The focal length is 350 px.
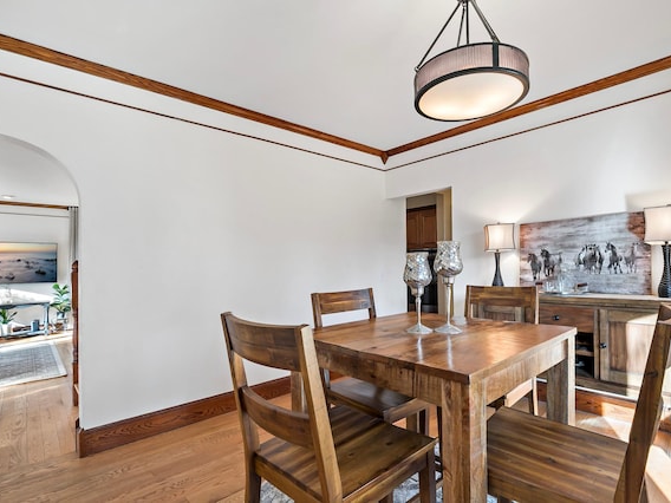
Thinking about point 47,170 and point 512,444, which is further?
point 47,170

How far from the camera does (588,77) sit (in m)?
2.46

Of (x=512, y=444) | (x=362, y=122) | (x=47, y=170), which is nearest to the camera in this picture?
(x=512, y=444)

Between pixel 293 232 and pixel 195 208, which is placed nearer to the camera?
pixel 195 208

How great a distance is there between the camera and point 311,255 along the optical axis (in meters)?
3.47

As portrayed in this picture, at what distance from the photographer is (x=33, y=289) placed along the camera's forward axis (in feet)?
22.8

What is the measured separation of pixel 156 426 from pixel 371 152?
324 centimetres

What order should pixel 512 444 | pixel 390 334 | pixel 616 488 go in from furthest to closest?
1. pixel 390 334
2. pixel 512 444
3. pixel 616 488

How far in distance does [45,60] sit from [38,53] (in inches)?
1.7

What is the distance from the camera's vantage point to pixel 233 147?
9.76 feet

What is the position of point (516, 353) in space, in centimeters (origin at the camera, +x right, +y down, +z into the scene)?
(59, 33, 112)

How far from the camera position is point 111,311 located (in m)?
2.39

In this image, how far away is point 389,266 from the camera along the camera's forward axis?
421 centimetres

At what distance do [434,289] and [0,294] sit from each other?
24.9 feet

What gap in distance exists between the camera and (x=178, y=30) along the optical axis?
2005 millimetres

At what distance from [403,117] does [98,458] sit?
3342 millimetres

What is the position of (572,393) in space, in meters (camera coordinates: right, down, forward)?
(1.03, 0.62, 1.49)

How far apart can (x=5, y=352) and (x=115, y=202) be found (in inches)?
185

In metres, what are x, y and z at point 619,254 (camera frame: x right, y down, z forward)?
(2.03, 0.02, 2.44)

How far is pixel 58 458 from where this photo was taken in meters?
2.21

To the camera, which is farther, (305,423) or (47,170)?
(47,170)

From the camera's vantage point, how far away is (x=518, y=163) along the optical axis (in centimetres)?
302

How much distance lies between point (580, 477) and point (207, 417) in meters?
2.50
